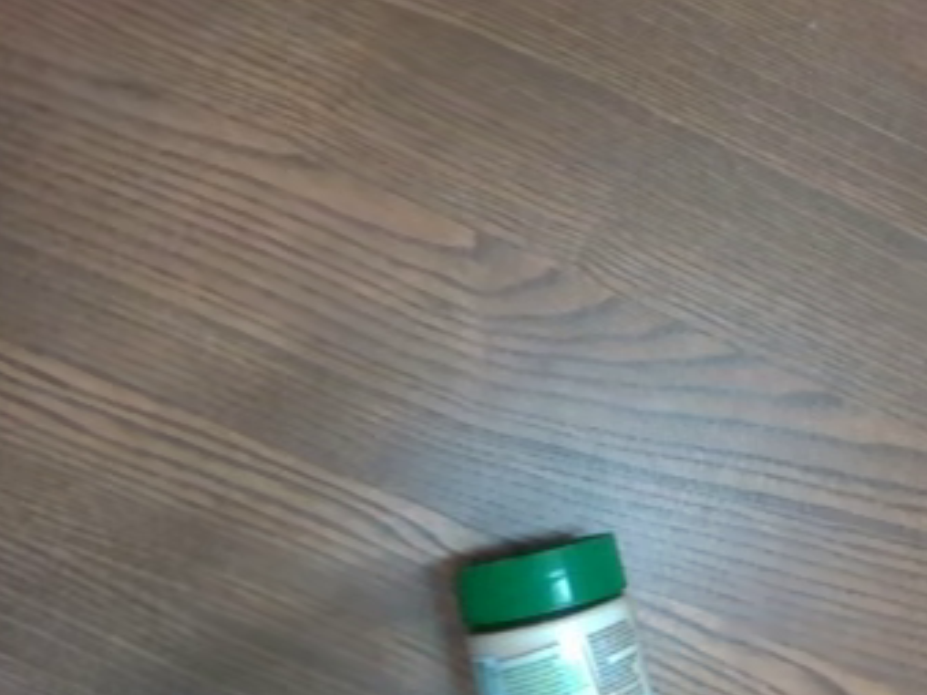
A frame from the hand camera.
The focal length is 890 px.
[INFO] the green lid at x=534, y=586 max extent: 6.1 cm
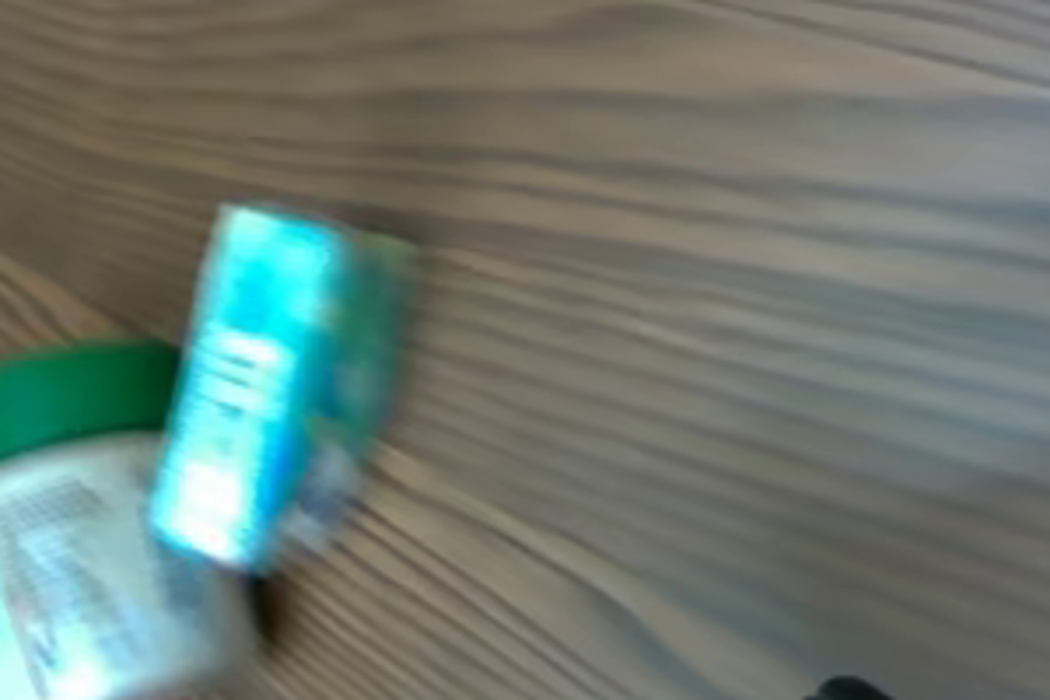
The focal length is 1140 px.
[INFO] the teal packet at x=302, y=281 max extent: 7.6 cm
